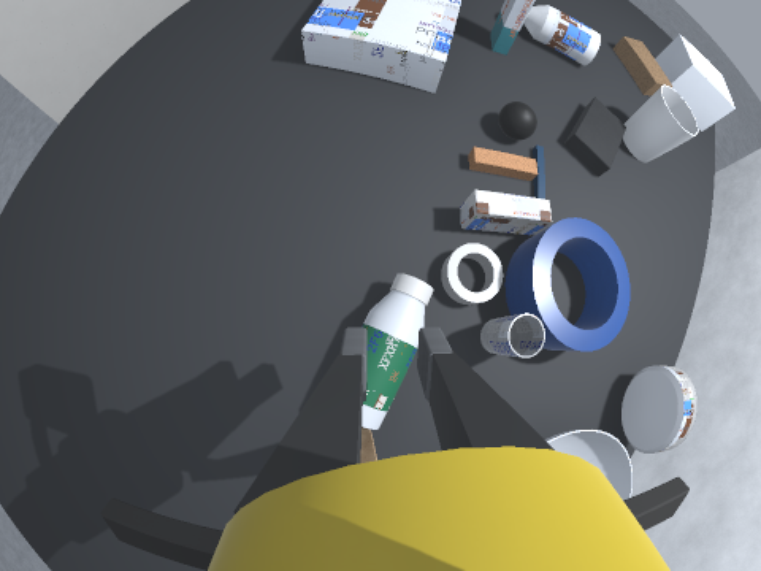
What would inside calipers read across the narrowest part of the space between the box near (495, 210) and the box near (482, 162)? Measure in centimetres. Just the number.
3.7
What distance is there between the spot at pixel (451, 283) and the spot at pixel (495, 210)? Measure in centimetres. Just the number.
6.7
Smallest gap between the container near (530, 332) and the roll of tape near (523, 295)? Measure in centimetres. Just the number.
0.6
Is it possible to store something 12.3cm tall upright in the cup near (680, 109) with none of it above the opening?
no
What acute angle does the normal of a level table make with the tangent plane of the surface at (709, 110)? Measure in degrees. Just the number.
0
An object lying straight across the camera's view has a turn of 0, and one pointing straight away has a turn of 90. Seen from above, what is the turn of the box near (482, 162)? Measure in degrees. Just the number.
4
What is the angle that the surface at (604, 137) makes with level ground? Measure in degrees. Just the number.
0
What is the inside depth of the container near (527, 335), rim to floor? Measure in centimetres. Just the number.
5.2
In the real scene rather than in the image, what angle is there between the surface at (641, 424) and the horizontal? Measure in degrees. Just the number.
90
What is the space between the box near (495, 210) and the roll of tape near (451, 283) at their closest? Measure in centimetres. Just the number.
1.8
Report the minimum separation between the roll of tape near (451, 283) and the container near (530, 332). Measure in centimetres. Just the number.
1.7
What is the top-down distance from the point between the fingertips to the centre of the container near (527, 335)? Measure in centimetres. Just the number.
10.4
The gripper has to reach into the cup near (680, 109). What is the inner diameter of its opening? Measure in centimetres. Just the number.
6.6
